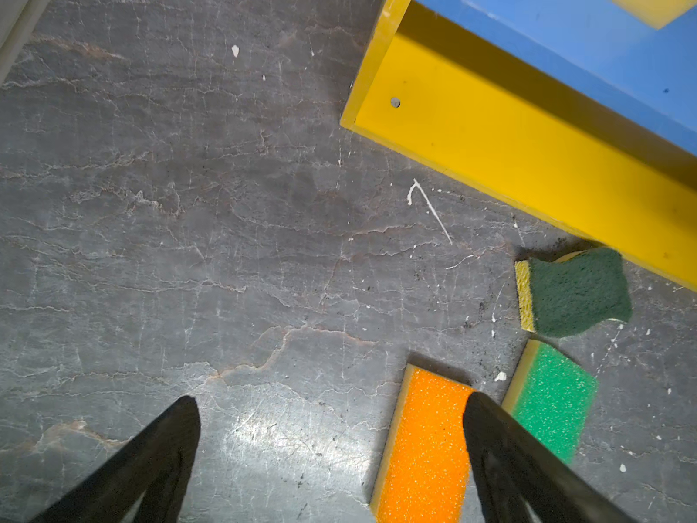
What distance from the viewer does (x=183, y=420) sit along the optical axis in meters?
0.086

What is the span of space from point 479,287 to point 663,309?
0.761 feet

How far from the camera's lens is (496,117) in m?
0.300

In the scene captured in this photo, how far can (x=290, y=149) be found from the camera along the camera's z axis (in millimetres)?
262

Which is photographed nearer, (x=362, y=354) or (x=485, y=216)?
(x=362, y=354)

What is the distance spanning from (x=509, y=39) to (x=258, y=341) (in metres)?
0.251

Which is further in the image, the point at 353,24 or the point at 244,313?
the point at 353,24

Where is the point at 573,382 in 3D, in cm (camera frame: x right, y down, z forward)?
(21.0, 10.5, 29.0)

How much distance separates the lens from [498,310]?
300mm

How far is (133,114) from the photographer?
233 mm

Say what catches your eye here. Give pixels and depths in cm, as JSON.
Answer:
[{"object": "orange sponge", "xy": [426, 447], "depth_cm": 25.3}]

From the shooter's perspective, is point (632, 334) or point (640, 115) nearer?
point (640, 115)

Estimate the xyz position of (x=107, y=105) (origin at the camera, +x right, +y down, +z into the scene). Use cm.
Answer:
(-20.2, -12.2, 22.8)

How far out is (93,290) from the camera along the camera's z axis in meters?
0.217

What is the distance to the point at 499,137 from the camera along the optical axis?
30.0 cm

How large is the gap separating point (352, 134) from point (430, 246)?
125 mm

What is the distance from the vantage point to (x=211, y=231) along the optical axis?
0.241 m

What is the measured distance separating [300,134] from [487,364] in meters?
0.271
